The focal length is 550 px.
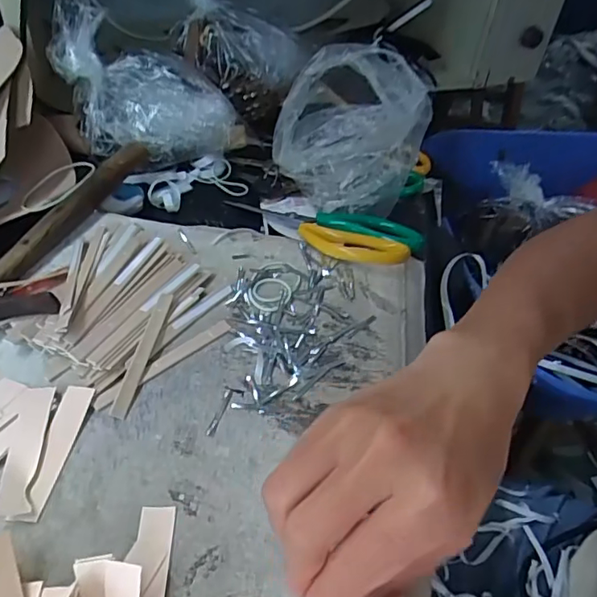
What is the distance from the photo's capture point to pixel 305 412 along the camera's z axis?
1.158 ft

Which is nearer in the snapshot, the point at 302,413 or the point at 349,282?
the point at 302,413

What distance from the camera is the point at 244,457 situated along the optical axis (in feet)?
1.080

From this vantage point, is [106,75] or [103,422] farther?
[106,75]

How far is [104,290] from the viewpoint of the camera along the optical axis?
388 mm

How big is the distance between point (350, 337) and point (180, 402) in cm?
12.7

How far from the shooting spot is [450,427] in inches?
8.33

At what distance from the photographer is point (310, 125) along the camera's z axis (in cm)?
53.2

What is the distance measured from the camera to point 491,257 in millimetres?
766

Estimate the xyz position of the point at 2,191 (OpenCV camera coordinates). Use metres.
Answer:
(-0.281, -0.102, 0.522)

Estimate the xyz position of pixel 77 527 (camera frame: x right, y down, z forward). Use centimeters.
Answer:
(-11.8, 12.2, 29.4)

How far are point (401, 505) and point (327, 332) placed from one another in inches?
8.56

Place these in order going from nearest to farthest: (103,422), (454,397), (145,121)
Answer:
1. (454,397)
2. (103,422)
3. (145,121)

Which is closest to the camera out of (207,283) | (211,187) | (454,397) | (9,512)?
(454,397)

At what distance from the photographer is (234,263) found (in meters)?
0.446

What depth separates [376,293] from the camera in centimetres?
43.0

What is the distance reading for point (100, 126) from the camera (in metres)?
0.529

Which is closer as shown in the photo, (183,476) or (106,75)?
(183,476)

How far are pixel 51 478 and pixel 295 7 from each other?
2.214ft

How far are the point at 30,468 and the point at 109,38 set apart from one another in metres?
0.632

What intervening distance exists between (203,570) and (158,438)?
0.084 meters

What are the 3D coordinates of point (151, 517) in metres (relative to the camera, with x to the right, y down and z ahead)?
(-0.080, 0.120, 0.299)

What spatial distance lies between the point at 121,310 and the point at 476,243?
0.544 m
